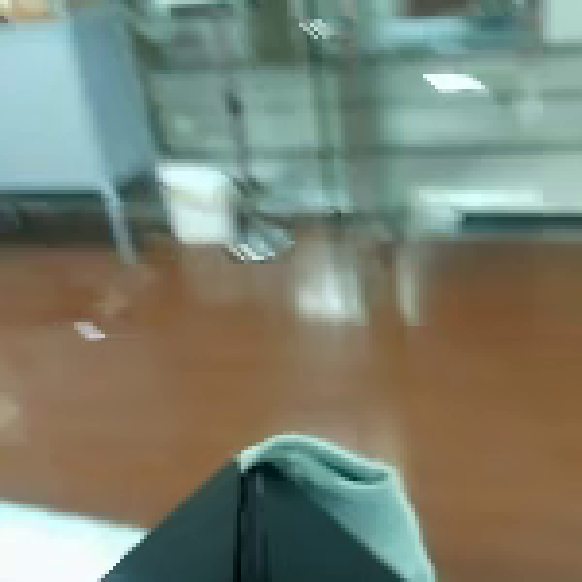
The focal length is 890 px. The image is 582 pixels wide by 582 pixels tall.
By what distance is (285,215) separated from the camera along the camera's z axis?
3.443 meters

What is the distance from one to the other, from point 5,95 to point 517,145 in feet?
5.912

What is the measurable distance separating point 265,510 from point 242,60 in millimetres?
3126

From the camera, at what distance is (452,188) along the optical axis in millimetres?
3356

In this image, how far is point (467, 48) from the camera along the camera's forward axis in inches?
122.42

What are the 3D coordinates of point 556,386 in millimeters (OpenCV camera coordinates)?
(647, 233, 2209)

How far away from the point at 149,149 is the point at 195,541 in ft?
10.852

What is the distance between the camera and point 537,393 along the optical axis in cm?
219.2

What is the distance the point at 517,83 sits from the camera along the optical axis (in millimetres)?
3129

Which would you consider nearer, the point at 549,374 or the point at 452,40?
the point at 549,374

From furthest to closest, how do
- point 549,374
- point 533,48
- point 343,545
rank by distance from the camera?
point 533,48 → point 549,374 → point 343,545

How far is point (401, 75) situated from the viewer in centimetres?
319.1

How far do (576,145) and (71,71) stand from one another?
175.7 centimetres

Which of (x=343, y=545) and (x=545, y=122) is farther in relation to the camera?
(x=545, y=122)

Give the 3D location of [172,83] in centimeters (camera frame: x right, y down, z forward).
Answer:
(-43.3, -75.9, 325.4)

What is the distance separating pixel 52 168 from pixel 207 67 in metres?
0.662

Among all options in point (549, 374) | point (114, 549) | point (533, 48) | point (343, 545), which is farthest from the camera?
point (533, 48)

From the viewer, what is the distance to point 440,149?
10.814 feet

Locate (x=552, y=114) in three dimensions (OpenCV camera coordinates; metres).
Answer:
(0.904, -0.611, 3.162)

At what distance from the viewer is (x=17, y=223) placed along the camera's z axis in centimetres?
357.8

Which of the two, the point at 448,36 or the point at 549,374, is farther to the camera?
the point at 448,36

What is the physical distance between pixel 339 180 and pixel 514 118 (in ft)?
2.143

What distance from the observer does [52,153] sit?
3092 millimetres
